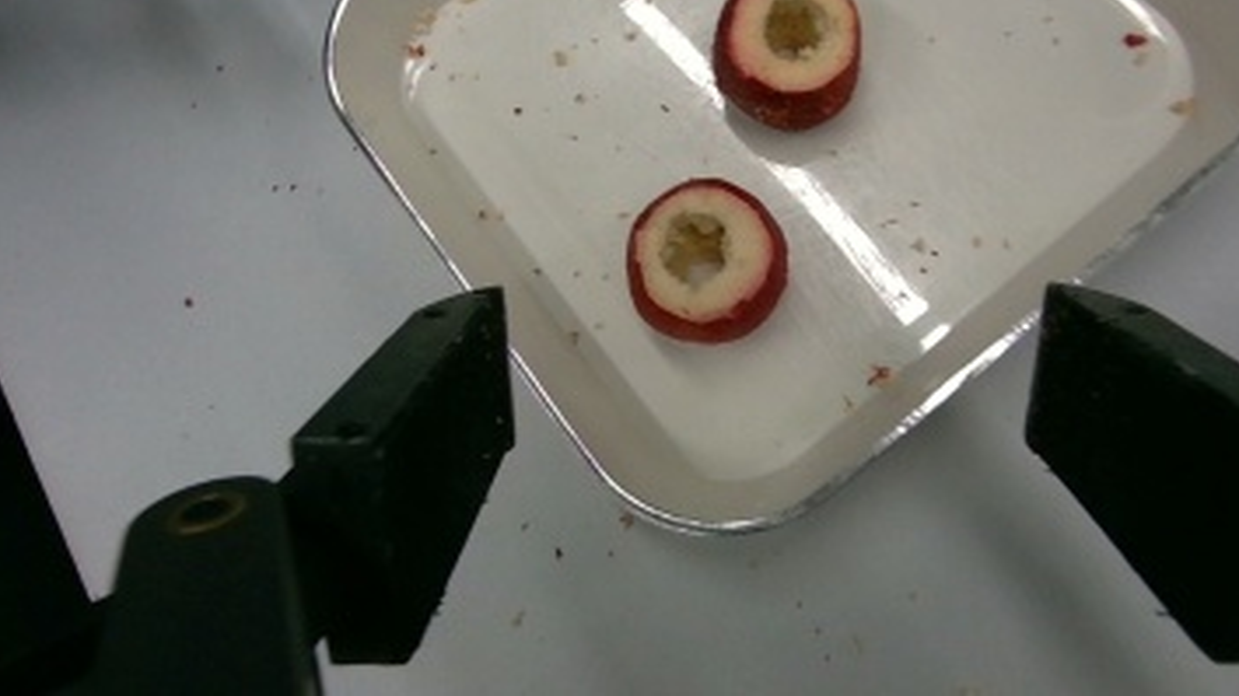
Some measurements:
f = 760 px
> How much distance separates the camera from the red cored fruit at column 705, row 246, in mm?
Approx. 141 mm.
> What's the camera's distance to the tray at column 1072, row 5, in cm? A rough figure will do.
Approx. 15 cm.
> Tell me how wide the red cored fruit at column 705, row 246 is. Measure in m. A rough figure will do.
Approx. 0.03 m.
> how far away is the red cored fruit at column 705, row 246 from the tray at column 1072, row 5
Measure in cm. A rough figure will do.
Approx. 9 cm.
